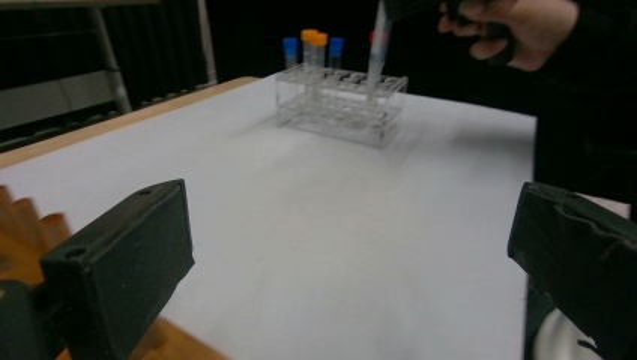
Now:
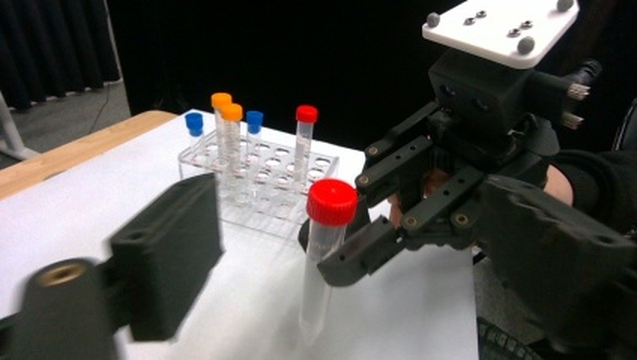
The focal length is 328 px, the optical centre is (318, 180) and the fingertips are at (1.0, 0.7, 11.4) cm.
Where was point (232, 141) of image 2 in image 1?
[317, 64]
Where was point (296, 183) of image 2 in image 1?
[369, 95]
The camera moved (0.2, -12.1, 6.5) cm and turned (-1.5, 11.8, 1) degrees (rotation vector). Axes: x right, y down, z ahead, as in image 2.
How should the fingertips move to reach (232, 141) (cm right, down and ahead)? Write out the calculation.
Same point in image 1: (317, 64)
Lens distortion: small
Without the rotation = (317, 64) rotated by (1.5, -11.8, -1) degrees = (246, 52)
Disparity in y = 52 - 141 = -89 px
Pixels from centre = 52 - 180 = -128 px
Depth = (focal length * move down - pixels from centre * move ahead) / disparity = (328 * (-12.1) - (-128) * 6.5) / (-89) = (-3968.8 - (-832)) / (-89) = -3136.8 / (-89) = 35.2 cm
Right of the camera = (x - centre x) * depth / focal length = (232 - 318) * 35.2 / 328 = -9.2 cm
Down from the camera = (y - centre y) * depth / focal length = (141 - 180) * 35.2 / 328 = -4.2 cm
From the fingertips = (right, down, depth) - fingertips = (-9.2, -4.2, 35.2) - (1.0, 0.7, 11.4) = (-10.2, -4.9, 23.8) cm
Between the fingers? no
